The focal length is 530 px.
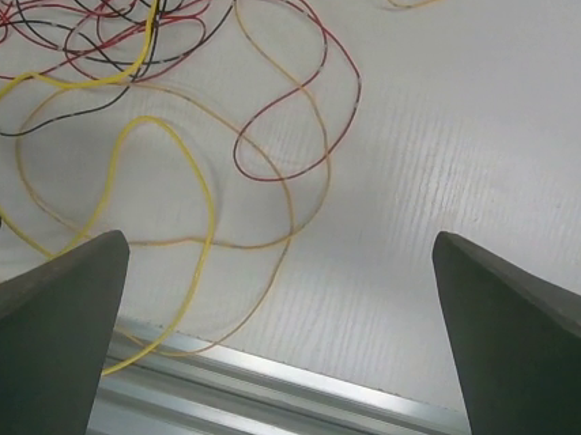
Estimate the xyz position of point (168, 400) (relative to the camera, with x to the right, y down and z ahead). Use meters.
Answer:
(-0.080, 0.118, 0.350)

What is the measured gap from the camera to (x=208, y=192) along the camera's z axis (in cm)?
33.6

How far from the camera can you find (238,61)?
325 mm

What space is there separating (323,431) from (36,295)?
0.286 meters

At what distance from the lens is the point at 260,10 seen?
0.321 m

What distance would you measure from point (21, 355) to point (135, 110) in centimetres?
26.2

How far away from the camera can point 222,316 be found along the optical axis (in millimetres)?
345

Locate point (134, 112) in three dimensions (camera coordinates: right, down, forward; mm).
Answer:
(-100, -69, 332)

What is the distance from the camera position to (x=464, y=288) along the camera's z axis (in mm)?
128

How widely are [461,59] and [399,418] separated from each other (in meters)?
0.226

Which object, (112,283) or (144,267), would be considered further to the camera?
(144,267)

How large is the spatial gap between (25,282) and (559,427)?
9.9 cm

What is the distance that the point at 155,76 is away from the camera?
1.079ft

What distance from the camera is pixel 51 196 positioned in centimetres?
34.0

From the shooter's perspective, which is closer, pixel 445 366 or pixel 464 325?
pixel 464 325

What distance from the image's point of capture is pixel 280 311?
343mm

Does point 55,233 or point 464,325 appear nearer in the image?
point 464,325

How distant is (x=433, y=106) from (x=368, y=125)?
0.133ft

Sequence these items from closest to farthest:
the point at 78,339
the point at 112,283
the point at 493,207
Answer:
the point at 78,339 < the point at 112,283 < the point at 493,207

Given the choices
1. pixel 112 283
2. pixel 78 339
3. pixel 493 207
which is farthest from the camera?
pixel 493 207

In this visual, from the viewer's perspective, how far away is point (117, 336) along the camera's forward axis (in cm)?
34.8

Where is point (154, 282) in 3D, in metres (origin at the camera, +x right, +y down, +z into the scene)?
(-0.088, 0.040, 0.344)

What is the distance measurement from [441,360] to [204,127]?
0.210 meters
